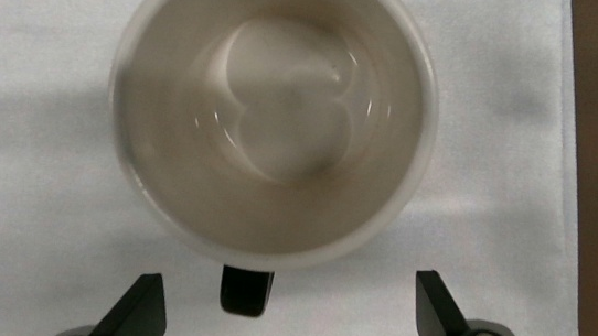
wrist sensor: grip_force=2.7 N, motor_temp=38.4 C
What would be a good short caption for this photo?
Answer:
Looking down into an empty mug
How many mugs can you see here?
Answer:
Just one
Report the distance the white mug at [275, 105] lies ahead of the fingertips along the gripper's heading. (Unit: cm) Digits only.
Answer:
4.8
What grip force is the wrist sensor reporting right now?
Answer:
The reported grip force is 2.7 N.
Could you work out how far sideways the hand has to go to line up with the white mug at [275, 105], in cm?
Answer:
1.0 left
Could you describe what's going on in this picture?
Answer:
A pale, empty mug with a dark handle is seen from above, resting on a whitish, cloth-like surface. Two dark gripper fingers poke in from the bottom edge, and a strip of brown shows along the right side.
Would you say the end effector should go up or down, in its camera view, to point directly at the white mug at [275, 105]?
Answer:
up
